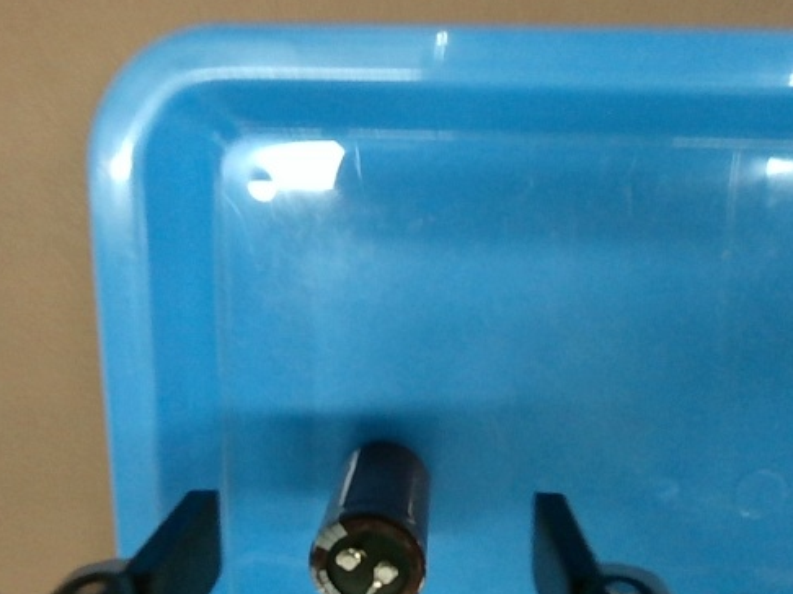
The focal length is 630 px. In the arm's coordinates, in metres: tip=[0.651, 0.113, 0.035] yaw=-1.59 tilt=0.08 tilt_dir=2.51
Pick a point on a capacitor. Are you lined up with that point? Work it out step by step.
Capacitor: pixel (372, 532)
Going straight down, the gripper lands at: (375, 536)
Error right in the image ≈ 0.002 m
Error up in the image ≈ 0.008 m
Image right, in the arm's axes = (cos(yaw), sin(yaw)) = (cos(-1.59), sin(-1.59)) = (-0.019, -1.000)
Image up, in the arm's axes = (-sin(yaw), cos(yaw)) = (1.000, -0.019)
Move = error right × image right + error up × image up = 0.002 × (-0.019, -1.000) + 0.008 × (1.000, -0.019) = (0.008, -0.002) m
Goal = tip + move = (0.651, 0.113) + (0.008, -0.002) = (0.659, 0.111) m
Length of the move = √(0.008² + (-0.002)²) = 0.008 m
Lined up (within 0.02 m)? 0.008 < 0.02, so yes
